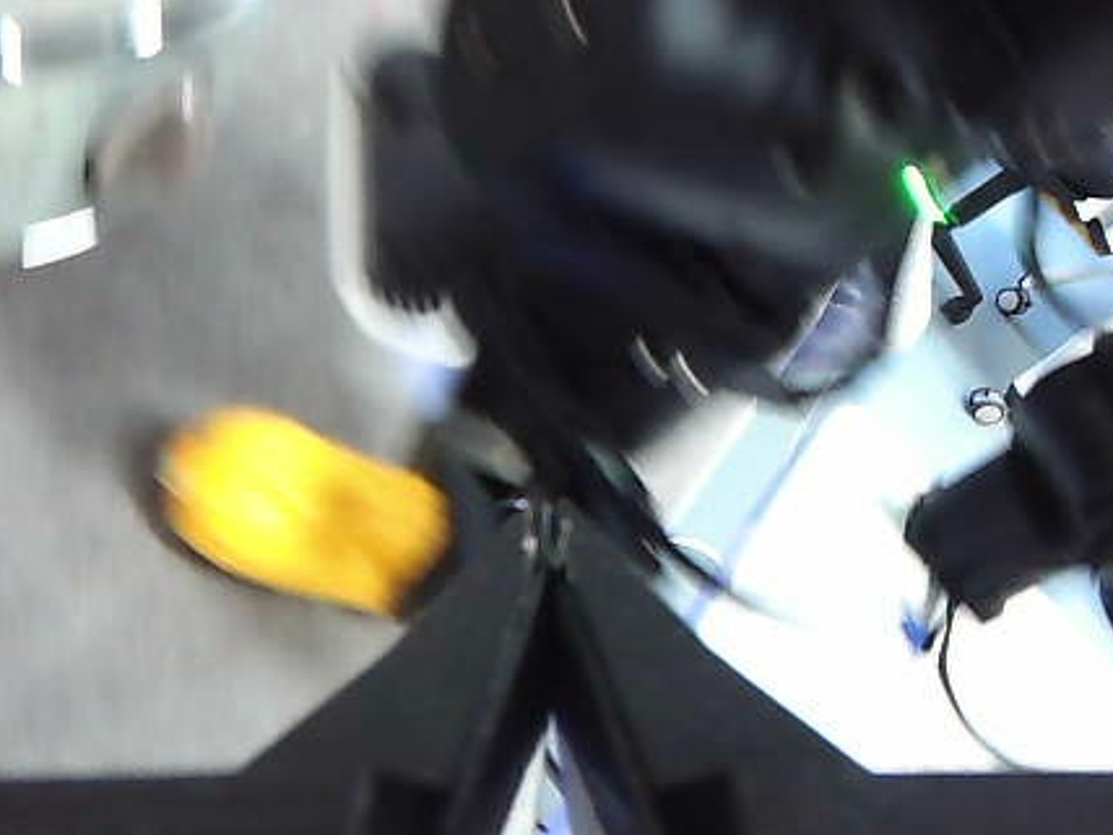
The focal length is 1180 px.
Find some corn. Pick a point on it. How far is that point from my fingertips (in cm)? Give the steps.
Where the fingertips would meet: at (556, 589), depth ≈ 12.3 cm
Corn: at (284, 508), depth ≈ 31.9 cm
Forward = object depth - fingertip depth = 31.9 - 12.3 = 19.6 cm
Right of the fingertips ≈ -7.2 cm
Down from the fingertips ≈ 2.5 cm
Total distance = sqrt(forward^2 + right^2 + down^2) = sqrt(19.6^2 + (-7.2)^2 + 2.5^2) = 21.0 cm
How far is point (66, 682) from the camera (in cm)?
29.6
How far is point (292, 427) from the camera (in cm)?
32.8
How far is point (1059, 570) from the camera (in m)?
0.528
